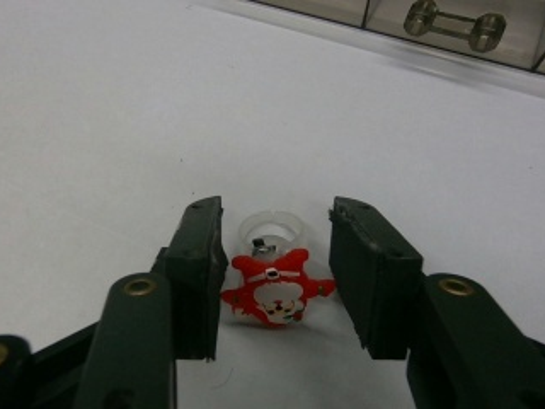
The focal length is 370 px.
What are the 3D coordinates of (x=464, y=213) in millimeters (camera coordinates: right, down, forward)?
(61, 3, 123)

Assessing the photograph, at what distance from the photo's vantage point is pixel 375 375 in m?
0.10

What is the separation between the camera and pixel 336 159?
13.4 centimetres

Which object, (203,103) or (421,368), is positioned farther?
(203,103)

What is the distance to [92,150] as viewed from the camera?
0.447 feet

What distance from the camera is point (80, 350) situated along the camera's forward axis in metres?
0.06

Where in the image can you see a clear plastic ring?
(273,285)

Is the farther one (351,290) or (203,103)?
(203,103)

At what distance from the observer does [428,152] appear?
0.445 ft

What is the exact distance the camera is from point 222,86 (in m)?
0.15

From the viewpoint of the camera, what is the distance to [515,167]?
132 millimetres

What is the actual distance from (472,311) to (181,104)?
0.13m

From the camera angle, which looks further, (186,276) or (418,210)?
(418,210)

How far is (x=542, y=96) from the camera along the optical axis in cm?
15.1

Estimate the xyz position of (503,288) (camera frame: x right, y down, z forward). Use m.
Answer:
(0.065, 0.024, 0.109)

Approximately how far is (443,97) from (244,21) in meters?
0.10

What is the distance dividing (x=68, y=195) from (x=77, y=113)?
0.136 ft

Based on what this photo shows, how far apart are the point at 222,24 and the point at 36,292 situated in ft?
0.47
